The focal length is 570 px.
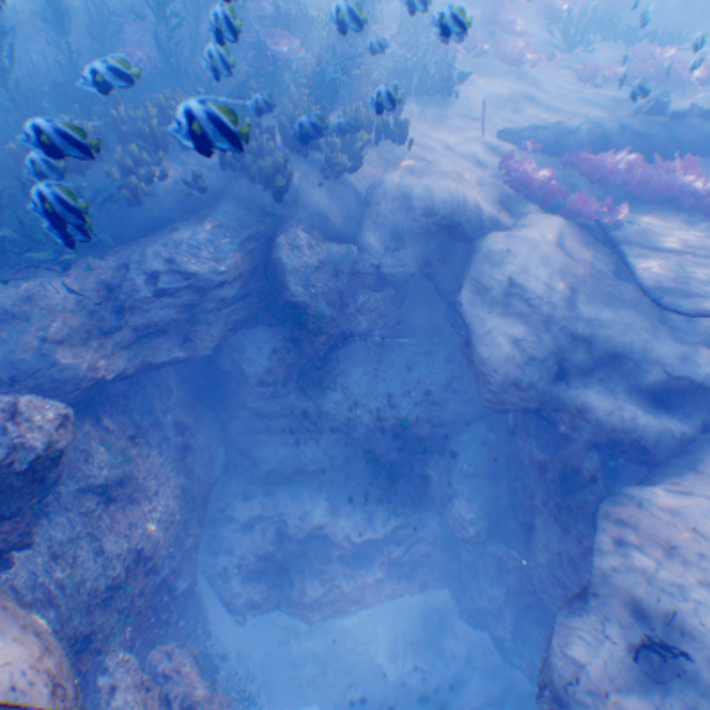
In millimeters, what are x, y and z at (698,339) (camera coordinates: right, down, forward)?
(5529, -287, 9139)

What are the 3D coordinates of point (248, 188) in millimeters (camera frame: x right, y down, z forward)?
(-1933, -3083, 10159)

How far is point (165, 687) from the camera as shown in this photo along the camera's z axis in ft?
28.3

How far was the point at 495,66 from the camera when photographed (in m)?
15.9

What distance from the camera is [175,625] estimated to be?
10461 millimetres

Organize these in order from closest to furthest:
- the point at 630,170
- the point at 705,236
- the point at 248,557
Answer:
the point at 705,236 < the point at 630,170 < the point at 248,557

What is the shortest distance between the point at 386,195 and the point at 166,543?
22.9 ft

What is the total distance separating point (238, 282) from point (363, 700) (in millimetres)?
13634

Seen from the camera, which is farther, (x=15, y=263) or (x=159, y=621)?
(x=159, y=621)

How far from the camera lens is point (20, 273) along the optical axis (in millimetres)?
8750

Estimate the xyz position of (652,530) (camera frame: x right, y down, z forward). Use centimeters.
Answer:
(359, 207, 715)

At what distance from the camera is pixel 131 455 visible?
9040 millimetres

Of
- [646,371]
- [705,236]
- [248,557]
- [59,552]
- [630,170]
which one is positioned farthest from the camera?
[248,557]

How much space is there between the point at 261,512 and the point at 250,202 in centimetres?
650

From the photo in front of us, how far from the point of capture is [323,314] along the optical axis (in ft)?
33.4

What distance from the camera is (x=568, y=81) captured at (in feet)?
51.1

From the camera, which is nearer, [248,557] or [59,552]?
[59,552]

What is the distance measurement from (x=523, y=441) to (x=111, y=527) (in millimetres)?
6614

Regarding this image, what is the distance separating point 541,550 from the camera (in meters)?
10.3

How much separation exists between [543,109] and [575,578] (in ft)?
36.0

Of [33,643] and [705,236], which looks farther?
[705,236]

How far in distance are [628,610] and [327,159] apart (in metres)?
8.10

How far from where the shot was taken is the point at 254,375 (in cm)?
1095
